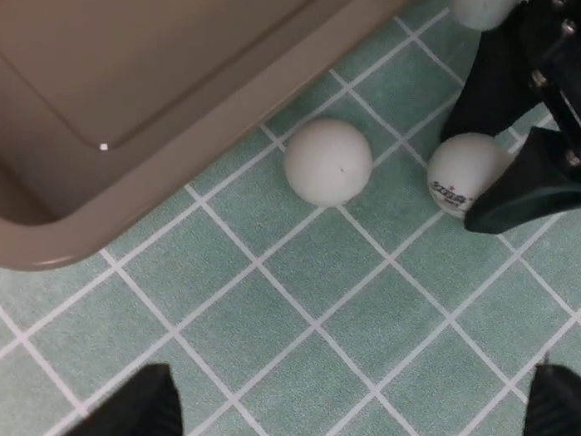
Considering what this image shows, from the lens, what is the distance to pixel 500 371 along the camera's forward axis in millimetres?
329

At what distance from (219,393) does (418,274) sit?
105 millimetres

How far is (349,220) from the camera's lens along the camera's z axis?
351mm

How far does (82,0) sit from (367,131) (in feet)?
0.507

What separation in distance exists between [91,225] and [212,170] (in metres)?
0.113

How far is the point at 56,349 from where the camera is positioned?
0.320 metres

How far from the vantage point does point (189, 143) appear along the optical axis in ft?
0.858

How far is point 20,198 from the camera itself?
32.9 cm

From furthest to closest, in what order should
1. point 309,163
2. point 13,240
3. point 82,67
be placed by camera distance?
point 82,67 > point 309,163 > point 13,240

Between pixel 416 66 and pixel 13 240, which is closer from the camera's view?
pixel 13 240

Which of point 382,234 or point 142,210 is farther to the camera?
point 382,234

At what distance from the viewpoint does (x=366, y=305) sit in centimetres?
33.6

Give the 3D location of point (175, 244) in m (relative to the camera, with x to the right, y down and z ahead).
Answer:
(-0.051, 0.012, 0.341)

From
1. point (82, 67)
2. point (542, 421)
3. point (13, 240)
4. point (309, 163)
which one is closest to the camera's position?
point (542, 421)

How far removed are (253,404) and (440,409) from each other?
81 mm

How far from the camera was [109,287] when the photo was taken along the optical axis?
0.331m

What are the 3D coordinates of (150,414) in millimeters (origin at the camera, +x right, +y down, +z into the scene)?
(-18, 26, 100)

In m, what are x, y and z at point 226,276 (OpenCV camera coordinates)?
(-0.028, 0.026, 0.337)

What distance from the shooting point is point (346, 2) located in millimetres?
392

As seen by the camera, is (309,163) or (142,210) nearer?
(142,210)

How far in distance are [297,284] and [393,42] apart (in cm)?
14.1

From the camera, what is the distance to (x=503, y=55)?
0.996 feet

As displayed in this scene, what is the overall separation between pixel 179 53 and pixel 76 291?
0.413 feet
